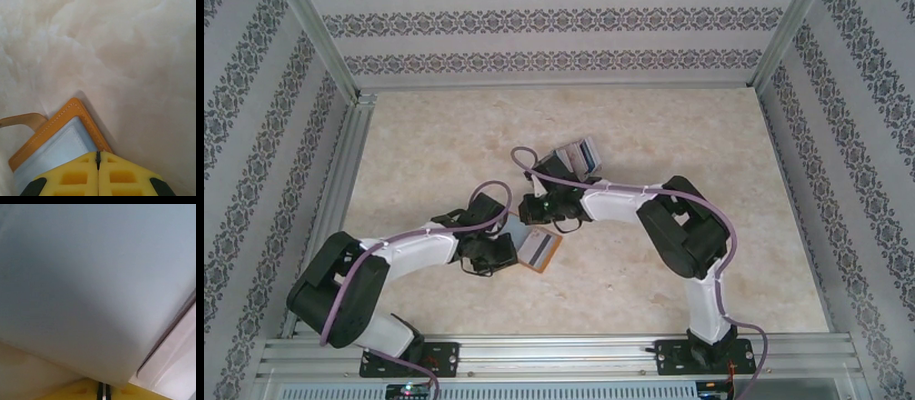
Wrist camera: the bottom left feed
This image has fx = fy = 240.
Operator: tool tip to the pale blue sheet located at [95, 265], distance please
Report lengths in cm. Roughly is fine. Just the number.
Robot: 5
